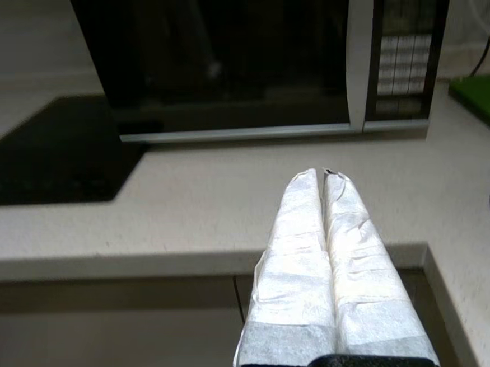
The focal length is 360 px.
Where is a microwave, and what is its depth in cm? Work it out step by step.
Position in the image: (222, 69)
Edge pixels: (97, 71), (435, 71)
Size in the image = 435 - 97 = 338 px
Real size ≈ 47.6 cm
Depth = focal length × real size / size in the image = 360 × 47.6 / 338 = 50.7 cm
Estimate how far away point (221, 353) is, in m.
0.54
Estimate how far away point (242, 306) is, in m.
0.47
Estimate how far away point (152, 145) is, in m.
0.61
